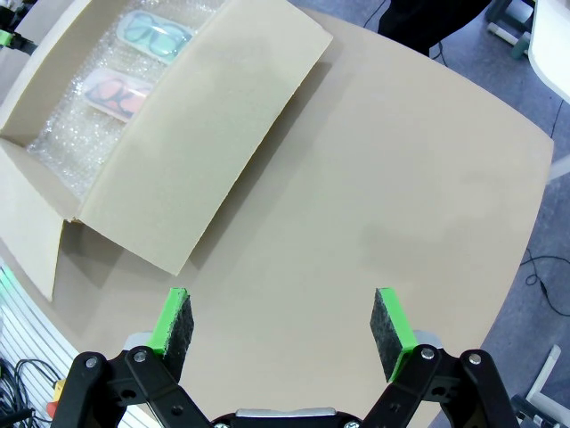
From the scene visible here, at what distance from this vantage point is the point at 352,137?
36.3 centimetres

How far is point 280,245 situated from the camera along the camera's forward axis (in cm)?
35.7

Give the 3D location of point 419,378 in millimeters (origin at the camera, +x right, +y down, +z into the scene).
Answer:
(40, 48, 83)

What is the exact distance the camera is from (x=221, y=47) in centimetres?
30.9

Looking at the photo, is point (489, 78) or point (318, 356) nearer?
point (318, 356)

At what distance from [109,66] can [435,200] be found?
52.5 cm

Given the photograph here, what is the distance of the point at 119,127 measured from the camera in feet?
1.33

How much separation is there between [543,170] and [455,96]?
0.16 m

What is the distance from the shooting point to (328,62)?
15.02 inches

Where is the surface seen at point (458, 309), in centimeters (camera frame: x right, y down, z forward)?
(19.6, 10.2, 31.9)

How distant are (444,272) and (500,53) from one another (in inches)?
52.03

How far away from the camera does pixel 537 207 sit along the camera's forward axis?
0.32m

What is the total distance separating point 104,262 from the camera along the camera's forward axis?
0.39 m

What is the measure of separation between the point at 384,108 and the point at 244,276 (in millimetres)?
260

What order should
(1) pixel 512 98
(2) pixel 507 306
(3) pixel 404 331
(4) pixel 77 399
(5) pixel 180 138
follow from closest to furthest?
(4) pixel 77 399
(3) pixel 404 331
(5) pixel 180 138
(2) pixel 507 306
(1) pixel 512 98

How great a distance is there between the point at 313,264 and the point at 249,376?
0.15 meters

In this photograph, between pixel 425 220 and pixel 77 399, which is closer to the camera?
pixel 77 399

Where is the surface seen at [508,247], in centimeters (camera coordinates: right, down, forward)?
(26.7, 3.3, 31.9)

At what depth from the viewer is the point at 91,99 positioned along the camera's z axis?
1.383 ft

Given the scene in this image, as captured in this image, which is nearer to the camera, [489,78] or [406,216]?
[406,216]

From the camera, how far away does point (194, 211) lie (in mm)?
328

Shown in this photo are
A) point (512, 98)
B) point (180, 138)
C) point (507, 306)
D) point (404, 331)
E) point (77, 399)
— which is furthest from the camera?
point (512, 98)

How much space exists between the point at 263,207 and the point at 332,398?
234 millimetres
